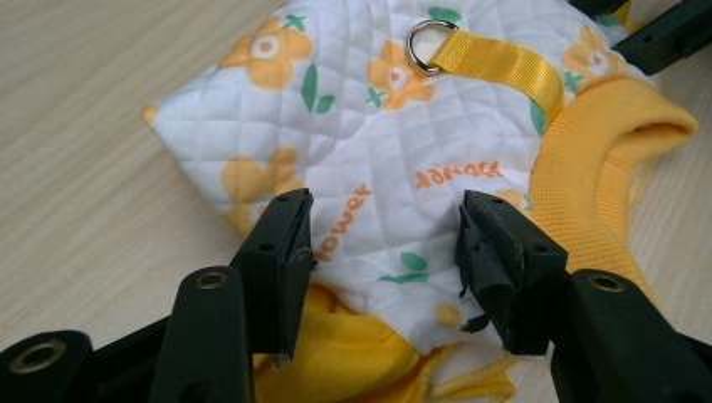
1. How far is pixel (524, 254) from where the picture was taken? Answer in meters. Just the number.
0.068
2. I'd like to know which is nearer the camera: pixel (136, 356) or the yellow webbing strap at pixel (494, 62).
pixel (136, 356)
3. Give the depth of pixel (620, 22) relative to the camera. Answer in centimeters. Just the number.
17.6
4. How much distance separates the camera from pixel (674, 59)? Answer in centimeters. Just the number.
14.6
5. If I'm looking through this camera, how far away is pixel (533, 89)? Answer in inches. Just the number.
4.3
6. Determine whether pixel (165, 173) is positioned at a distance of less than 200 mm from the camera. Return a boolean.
true
